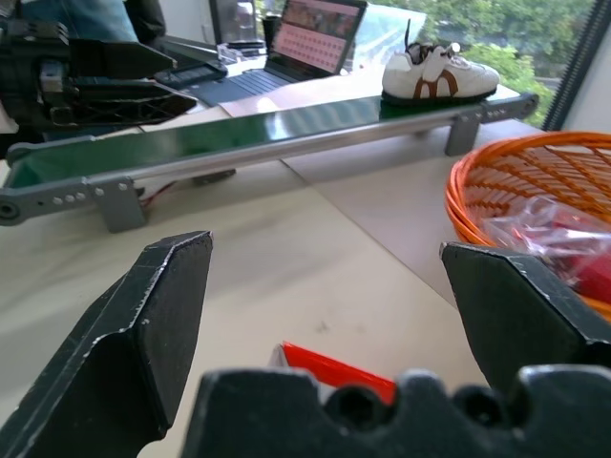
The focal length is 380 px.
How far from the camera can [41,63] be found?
0.897 ft

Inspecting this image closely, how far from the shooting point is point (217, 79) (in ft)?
3.233

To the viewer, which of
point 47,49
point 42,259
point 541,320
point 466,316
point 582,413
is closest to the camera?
point 582,413

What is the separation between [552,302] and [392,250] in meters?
0.316

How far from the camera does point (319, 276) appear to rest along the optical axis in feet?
1.151

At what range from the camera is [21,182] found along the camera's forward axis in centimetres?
33.7

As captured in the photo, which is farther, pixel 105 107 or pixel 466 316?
pixel 105 107

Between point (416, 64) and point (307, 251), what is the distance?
27.5 cm

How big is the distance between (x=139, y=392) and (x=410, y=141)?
21.65 inches

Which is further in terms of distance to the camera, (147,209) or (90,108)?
(147,209)

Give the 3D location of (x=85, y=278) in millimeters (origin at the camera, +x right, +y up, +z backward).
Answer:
(-202, -46, -350)

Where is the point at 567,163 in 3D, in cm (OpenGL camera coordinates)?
(28.7, 7.1, -40.7)

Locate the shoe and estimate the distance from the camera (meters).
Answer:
(440, 72), 0.462 meters

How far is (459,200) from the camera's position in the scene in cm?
33.2

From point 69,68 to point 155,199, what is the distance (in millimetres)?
179

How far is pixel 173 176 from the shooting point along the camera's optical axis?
364 mm

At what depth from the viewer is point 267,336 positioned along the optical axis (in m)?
0.296

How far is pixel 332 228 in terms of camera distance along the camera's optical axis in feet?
1.337
